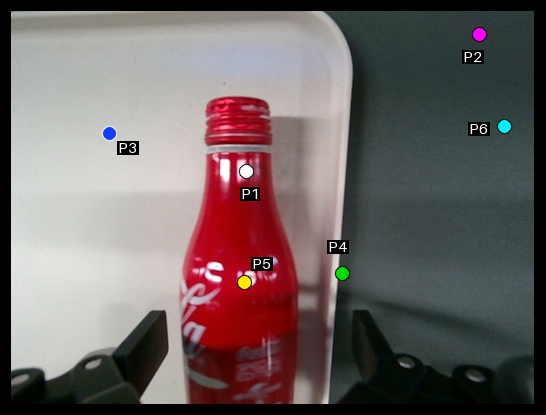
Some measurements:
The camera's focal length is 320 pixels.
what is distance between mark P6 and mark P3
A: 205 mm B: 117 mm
A

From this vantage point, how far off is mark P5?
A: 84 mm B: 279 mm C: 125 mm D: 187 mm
C

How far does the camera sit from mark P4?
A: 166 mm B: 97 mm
A

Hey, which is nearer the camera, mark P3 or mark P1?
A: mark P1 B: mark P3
A

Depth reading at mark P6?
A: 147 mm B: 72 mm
A

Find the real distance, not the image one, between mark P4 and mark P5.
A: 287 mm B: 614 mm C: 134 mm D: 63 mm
D

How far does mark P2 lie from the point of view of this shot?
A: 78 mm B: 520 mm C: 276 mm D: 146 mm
D

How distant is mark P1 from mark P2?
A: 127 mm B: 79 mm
A

